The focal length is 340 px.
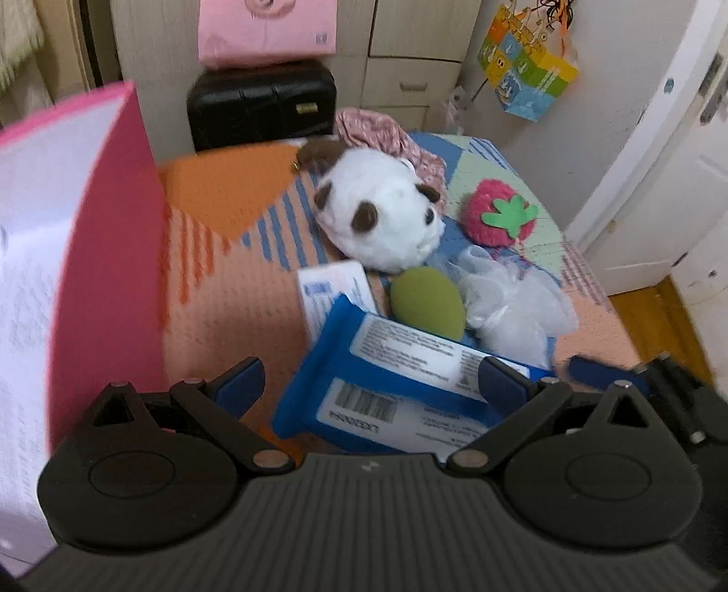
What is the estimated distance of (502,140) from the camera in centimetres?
90.6

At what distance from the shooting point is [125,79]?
0.61m

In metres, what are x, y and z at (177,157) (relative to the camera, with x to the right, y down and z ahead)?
(-0.594, -0.385, 0.893)

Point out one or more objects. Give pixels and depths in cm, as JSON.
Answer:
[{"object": "blue wipes pack", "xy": [401, 387], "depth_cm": 14.1}, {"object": "black case", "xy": [260, 105], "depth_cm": 65.7}, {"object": "open pink box", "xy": [109, 255], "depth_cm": 12.5}, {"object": "red strawberry plush", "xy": [496, 219], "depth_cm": 23.8}, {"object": "patchwork tablecloth", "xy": [228, 292], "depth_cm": 21.0}, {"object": "green sponge", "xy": [428, 305], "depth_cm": 18.8}]

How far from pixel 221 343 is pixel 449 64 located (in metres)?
1.14

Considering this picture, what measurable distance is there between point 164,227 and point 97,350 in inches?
6.18

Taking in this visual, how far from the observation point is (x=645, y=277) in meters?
1.08

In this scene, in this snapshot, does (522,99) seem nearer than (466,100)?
Yes

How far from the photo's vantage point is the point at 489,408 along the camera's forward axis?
137 millimetres

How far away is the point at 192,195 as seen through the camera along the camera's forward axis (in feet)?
0.83

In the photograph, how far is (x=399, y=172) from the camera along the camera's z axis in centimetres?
18.8

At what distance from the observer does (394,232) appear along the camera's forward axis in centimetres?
18.6

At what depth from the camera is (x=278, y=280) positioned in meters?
0.22

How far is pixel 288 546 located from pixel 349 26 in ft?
3.38

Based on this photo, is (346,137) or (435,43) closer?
(346,137)

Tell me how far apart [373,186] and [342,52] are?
2.888 feet

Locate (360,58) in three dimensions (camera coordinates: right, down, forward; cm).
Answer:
(-2.1, -65.8, 85.3)

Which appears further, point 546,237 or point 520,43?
point 520,43
